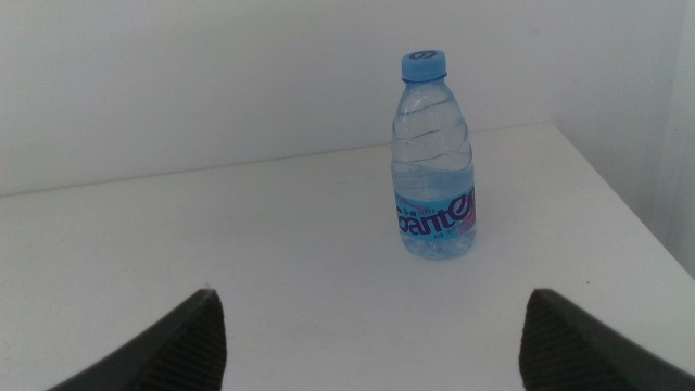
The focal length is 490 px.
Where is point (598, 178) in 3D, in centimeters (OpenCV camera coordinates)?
(25.6, -1.9, 48.8)

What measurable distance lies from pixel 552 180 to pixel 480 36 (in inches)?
7.39

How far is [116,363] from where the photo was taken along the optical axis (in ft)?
0.27

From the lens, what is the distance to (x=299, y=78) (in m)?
0.59

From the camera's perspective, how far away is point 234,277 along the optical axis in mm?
434

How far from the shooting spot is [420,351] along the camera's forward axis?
0.33m

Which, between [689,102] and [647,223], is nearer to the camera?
[689,102]

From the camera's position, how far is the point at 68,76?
23.70 inches

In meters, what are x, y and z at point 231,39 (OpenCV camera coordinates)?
(-0.126, -0.185, 0.573)

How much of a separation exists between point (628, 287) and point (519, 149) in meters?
0.25

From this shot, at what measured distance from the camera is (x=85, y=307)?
428 mm

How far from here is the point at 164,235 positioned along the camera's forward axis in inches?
20.40

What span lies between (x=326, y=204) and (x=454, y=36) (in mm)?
245

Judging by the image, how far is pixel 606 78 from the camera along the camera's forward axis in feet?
1.91

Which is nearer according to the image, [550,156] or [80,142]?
[550,156]

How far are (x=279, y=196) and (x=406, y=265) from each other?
20.1 centimetres

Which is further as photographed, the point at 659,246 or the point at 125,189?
the point at 125,189

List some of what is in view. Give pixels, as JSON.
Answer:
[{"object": "water bottle", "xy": [434, 163]}]
